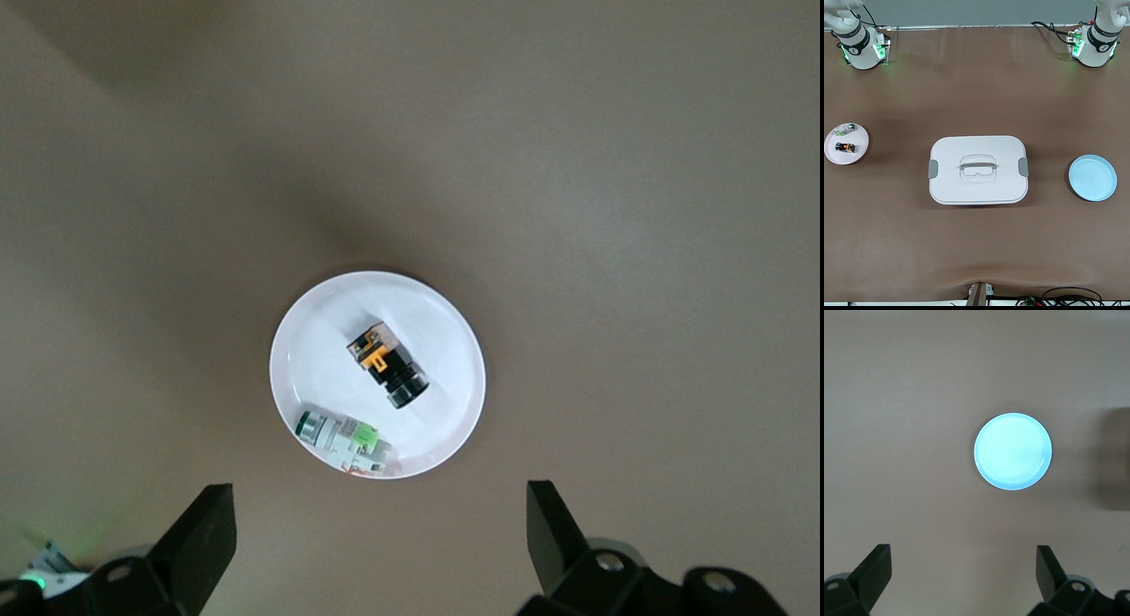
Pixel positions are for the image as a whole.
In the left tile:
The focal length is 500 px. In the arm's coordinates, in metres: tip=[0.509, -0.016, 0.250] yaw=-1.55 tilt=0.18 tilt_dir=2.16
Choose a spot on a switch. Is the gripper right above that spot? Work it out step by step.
Switch: at (388, 366)
Where the gripper would land: (443, 317)
Error right in the picture ~ -0.042 m
Error up in the picture ~ -0.033 m
Picture right, in the arm's axes = (cos(yaw), sin(yaw)) = (cos(-1.55), sin(-1.55)) = (0.021, -1.000)
Picture up, in the arm's axes = (-sin(yaw), cos(yaw)) = (1.000, 0.021)
Move = error right * picture right + error up * picture up = -0.042 * (0.021, -1.000) + (-0.033) * (1.000, 0.021) = (-0.034, 0.041) m
Target = tip + move = (0.509, -0.016) + (-0.034, 0.041) = (0.475, 0.025) m
Length of the move = sqrt((-0.034)**2 + 0.041**2) = 0.053 m
Lined up (within 0.02 m)? 0.053 >= 0.02, so no
